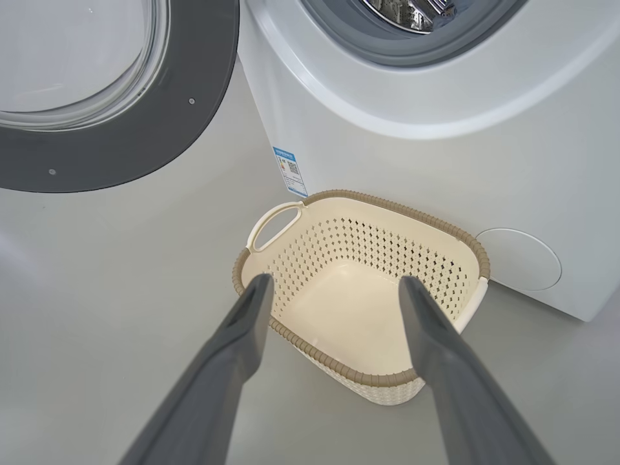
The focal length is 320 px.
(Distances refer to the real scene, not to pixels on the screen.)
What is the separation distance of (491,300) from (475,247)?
0.434ft

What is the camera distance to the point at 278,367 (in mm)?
434

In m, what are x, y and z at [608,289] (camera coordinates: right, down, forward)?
(0.309, 0.059, 0.307)

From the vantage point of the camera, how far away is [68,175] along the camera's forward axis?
414 mm

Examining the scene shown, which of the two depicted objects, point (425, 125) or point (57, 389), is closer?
point (425, 125)

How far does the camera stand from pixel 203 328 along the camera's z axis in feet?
1.688

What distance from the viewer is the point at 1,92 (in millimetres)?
331

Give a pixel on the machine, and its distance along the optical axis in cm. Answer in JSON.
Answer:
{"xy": [429, 142], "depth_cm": 35.4}

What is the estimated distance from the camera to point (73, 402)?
0.470 metres

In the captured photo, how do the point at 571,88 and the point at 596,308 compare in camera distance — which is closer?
the point at 571,88

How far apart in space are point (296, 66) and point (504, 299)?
1.413 feet

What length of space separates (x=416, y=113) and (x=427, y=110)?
0.051 feet

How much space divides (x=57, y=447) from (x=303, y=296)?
0.387 metres

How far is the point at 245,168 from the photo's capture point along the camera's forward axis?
85.6 cm

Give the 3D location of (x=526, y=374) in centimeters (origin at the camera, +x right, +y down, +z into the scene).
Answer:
(25.0, 16.5, 35.0)

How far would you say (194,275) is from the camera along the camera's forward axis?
0.609 m

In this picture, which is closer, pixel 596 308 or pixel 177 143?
pixel 596 308

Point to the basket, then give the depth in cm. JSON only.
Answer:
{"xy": [393, 207], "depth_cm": 41.9}

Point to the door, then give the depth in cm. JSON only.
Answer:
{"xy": [106, 148], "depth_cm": 41.6}

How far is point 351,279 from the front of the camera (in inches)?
20.27
